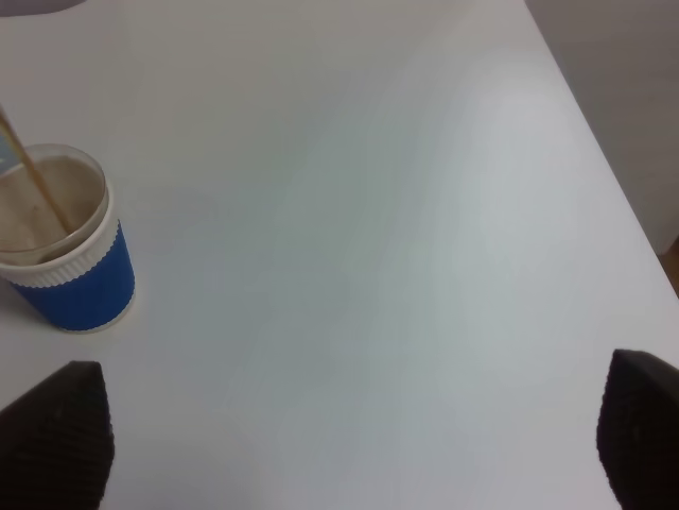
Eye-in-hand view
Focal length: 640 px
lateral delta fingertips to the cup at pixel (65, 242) Left: 0.140 m.
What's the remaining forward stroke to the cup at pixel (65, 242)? 0.203 m.
